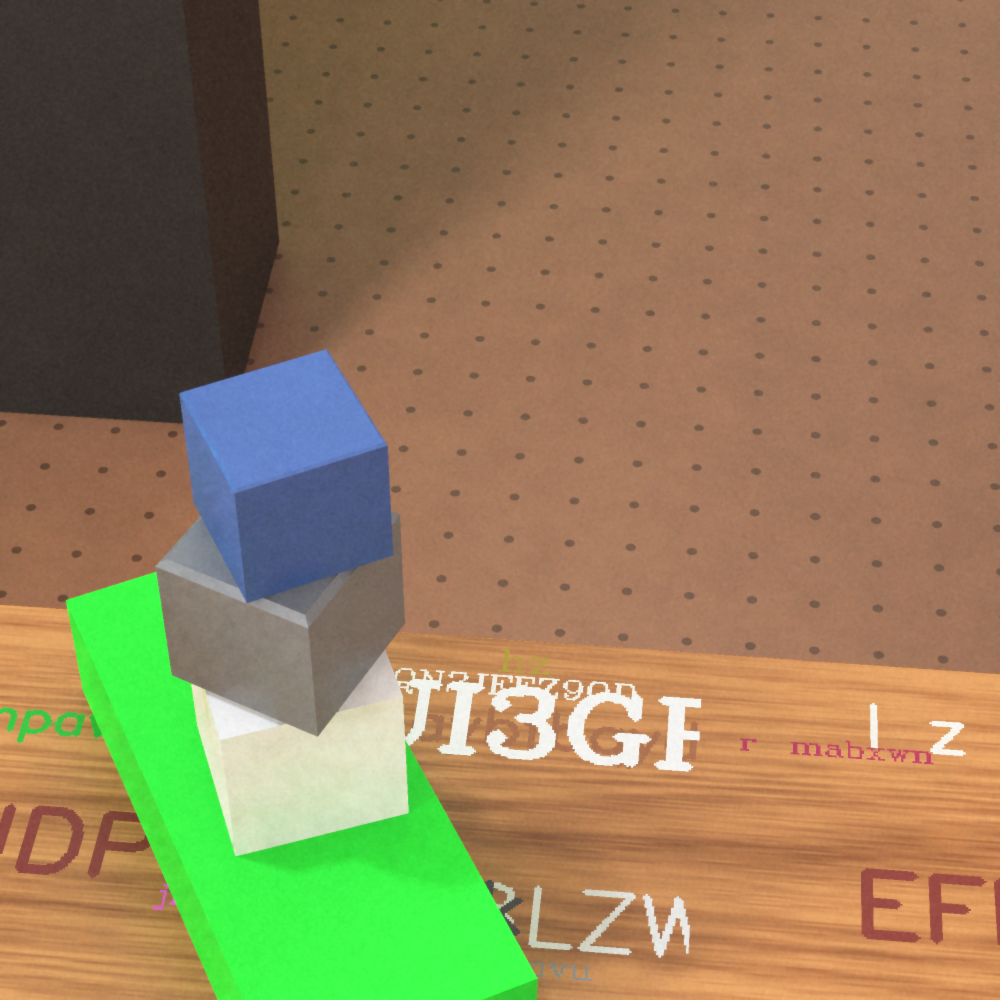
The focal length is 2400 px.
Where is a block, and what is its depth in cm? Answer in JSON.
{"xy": [288, 474], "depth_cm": 39.0}
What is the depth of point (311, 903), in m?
0.440
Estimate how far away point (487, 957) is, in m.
0.431
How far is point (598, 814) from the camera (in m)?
0.490
